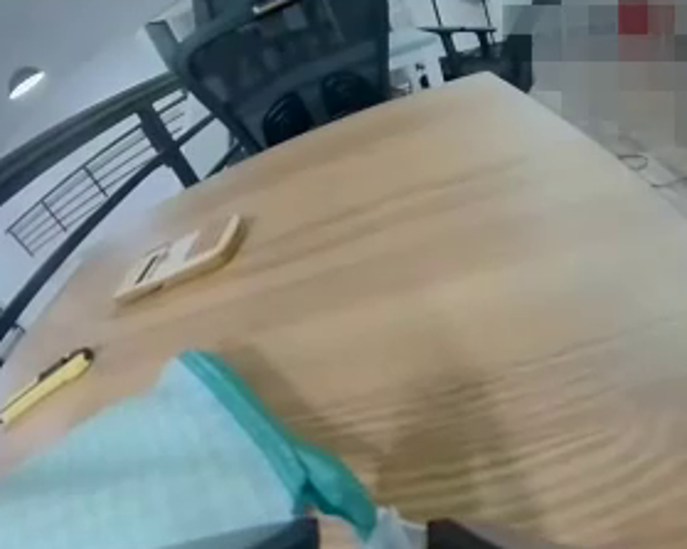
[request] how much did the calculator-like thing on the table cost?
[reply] can't tell from the photo
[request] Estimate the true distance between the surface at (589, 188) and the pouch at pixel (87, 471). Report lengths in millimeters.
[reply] Best guess: 353 mm.
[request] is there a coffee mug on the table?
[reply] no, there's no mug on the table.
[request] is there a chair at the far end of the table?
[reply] yes, there's a dark chair at the far end.
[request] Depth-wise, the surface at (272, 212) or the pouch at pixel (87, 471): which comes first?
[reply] The pouch at pixel (87, 471), by the look of it.
